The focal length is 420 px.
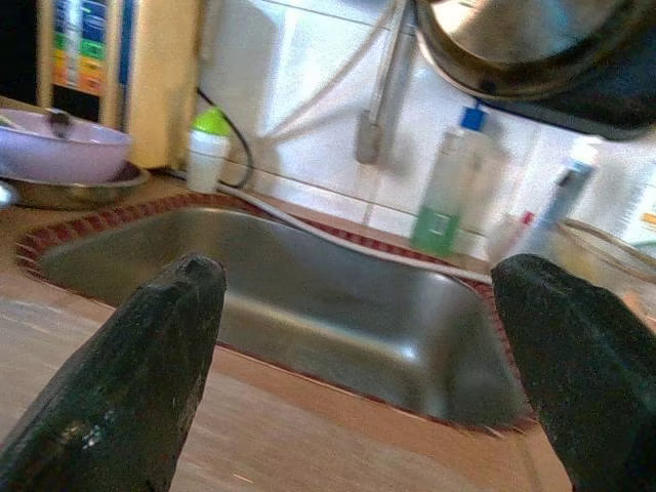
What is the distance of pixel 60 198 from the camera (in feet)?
1.236

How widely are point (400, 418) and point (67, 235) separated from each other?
1.015ft

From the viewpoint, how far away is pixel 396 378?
520 mm

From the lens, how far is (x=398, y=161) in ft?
1.950

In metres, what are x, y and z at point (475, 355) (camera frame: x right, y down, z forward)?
(0.153, 0.119, 0.424)

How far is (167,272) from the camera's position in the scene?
8.3cm

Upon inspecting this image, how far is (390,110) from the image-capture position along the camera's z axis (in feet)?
1.886

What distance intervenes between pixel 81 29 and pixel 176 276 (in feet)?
1.708

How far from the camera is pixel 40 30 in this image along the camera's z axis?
18.70 inches

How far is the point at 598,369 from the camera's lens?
6.5 cm

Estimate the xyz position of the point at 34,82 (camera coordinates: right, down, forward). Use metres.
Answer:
(-0.350, -0.188, 0.491)

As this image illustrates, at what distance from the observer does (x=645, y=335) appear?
64 millimetres

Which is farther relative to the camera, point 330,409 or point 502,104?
point 502,104

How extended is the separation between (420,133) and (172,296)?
1.823 feet

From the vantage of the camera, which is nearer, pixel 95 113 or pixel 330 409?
pixel 330 409

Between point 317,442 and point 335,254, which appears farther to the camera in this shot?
point 335,254

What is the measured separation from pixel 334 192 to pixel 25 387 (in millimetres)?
486

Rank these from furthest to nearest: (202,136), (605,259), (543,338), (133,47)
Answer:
(202,136)
(133,47)
(605,259)
(543,338)

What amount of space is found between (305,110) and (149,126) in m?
0.217

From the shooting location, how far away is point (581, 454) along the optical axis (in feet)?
0.229

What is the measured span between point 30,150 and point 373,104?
1.306 feet

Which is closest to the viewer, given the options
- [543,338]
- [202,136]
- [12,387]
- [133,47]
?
[543,338]

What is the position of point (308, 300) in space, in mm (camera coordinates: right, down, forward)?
(-26, 84, 568)
